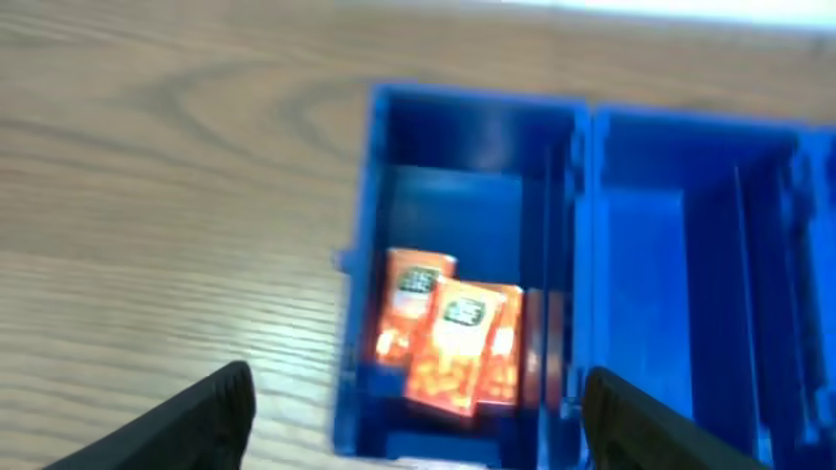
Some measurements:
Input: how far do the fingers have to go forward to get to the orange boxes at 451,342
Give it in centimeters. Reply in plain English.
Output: Close to 9.6 centimeters.
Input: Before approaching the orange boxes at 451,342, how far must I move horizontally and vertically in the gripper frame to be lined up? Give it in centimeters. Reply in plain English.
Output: Go 1.5 centimeters right and 6.7 centimeters down.
